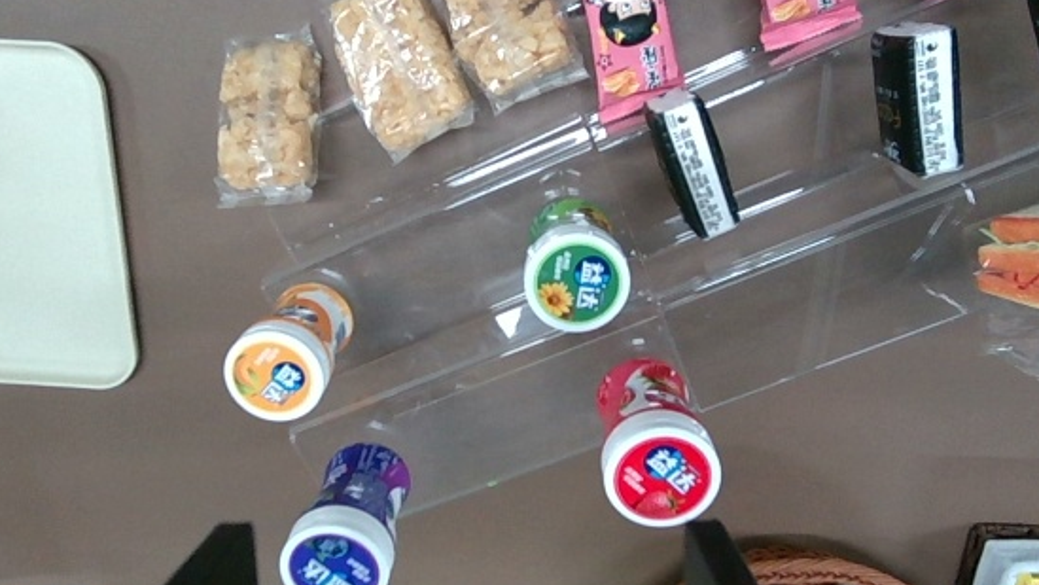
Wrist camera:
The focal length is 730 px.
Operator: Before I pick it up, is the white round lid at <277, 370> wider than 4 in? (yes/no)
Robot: no
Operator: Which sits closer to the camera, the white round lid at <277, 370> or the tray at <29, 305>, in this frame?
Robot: white round lid
